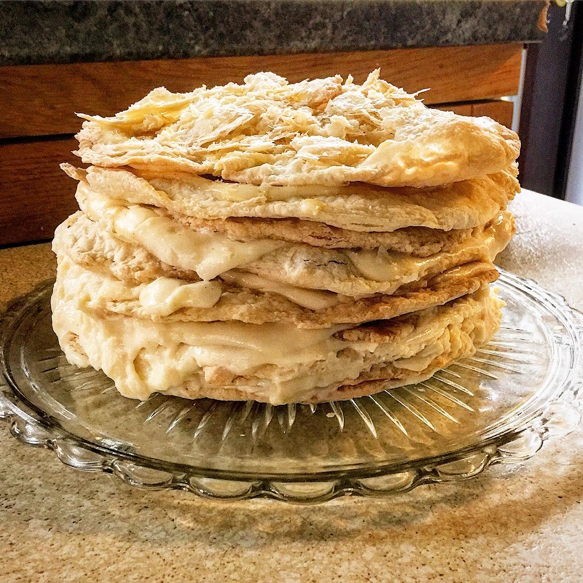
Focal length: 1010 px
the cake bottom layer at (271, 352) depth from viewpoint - 47 centimeters
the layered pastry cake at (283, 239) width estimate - 22 centimeters
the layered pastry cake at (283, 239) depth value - 46 centimeters
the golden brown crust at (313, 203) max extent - 20 centimeters
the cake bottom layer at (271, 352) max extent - 21 centimeters
